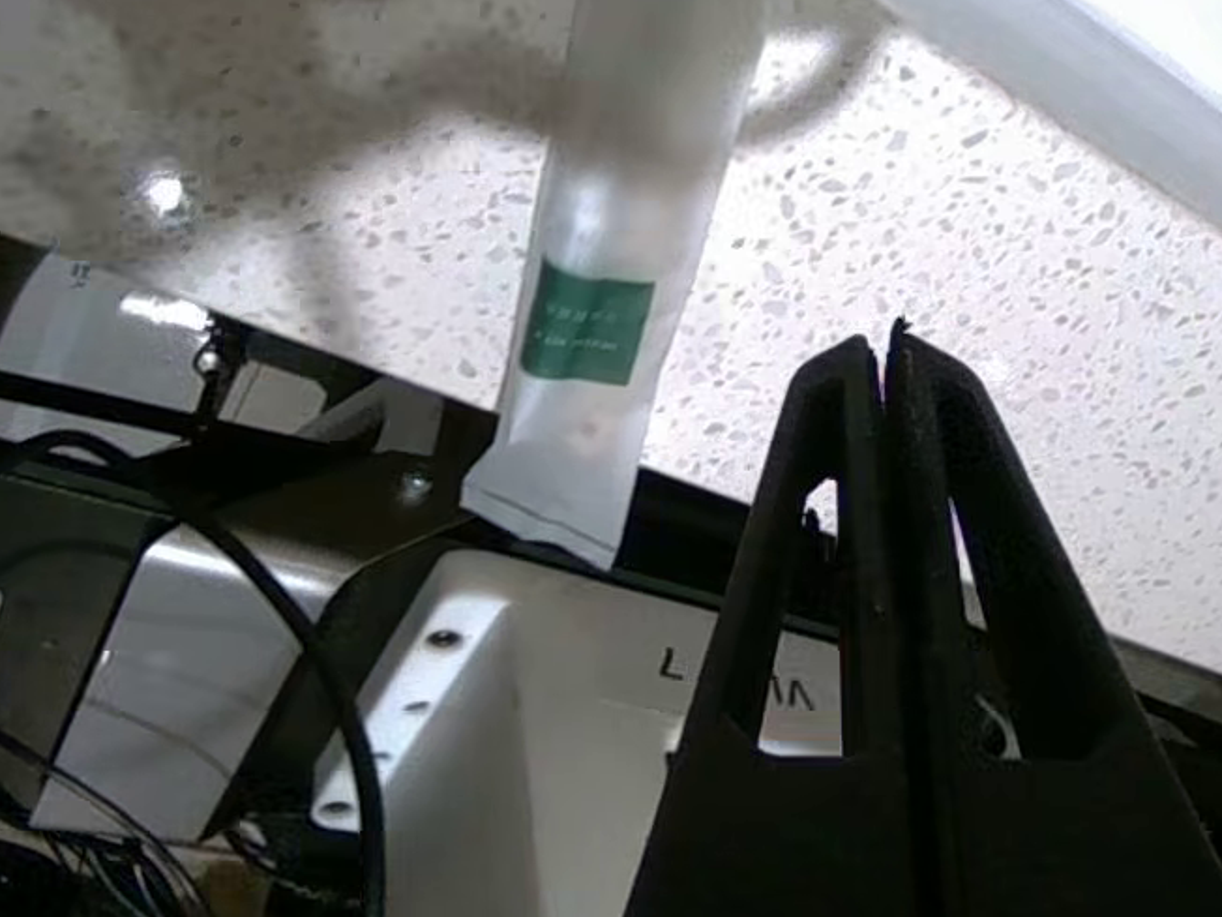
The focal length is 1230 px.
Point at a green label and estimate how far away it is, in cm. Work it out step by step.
Location: (583, 334)
Edge pixels: (530, 317), (642, 339)
Apparent span = sqrt((642 - 530)**2 + (339 - 317)**2) = 114 px
True span ~ 2.5 cm
Depth = focal length * true span / apparent span = 1230 * 2.5 / 114 = 27.0 cm
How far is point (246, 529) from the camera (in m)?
0.336
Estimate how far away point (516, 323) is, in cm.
27.8
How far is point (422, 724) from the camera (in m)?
0.403
